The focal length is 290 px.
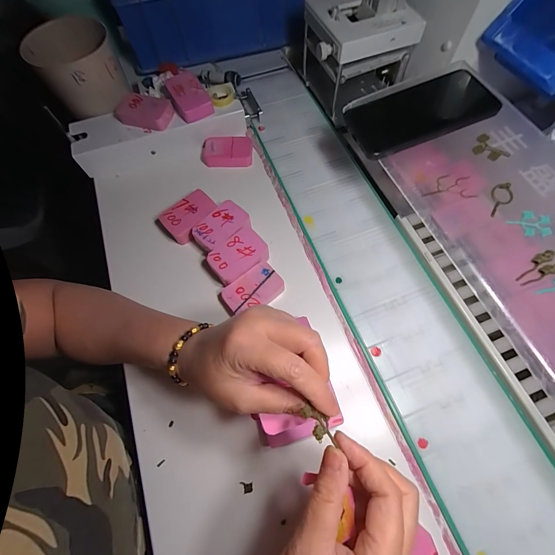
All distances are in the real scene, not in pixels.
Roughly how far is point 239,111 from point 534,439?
546 millimetres

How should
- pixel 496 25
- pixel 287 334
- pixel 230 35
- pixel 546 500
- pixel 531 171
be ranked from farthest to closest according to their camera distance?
pixel 230 35 > pixel 496 25 > pixel 531 171 > pixel 546 500 > pixel 287 334

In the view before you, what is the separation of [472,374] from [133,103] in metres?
0.57

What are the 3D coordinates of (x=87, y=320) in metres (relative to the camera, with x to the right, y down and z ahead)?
(-0.188, 0.042, 0.291)

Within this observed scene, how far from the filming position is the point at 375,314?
347 mm

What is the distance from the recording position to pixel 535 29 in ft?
1.24

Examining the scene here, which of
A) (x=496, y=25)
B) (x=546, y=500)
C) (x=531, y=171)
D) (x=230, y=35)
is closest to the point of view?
(x=546, y=500)

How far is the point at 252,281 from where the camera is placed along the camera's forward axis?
359 millimetres

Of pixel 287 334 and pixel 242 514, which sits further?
pixel 242 514

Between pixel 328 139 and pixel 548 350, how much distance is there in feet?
1.28

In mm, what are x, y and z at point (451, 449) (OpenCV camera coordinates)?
(172, 170, 289)

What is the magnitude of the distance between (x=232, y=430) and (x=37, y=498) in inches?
6.40

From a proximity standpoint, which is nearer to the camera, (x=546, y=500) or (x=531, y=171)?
(x=546, y=500)

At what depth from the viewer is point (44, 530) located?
0.616 ft

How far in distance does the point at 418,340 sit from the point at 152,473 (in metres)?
0.32

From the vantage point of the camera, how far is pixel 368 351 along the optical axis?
33.2 centimetres

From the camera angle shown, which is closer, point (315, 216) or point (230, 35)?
point (315, 216)

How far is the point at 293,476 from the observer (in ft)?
0.94

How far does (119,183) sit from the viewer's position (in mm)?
466

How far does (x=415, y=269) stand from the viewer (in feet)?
1.21

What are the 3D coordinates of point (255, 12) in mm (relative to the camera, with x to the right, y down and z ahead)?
(-41, -496, 546)

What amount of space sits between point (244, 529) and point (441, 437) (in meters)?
0.21

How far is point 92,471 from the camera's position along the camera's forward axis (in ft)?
0.75
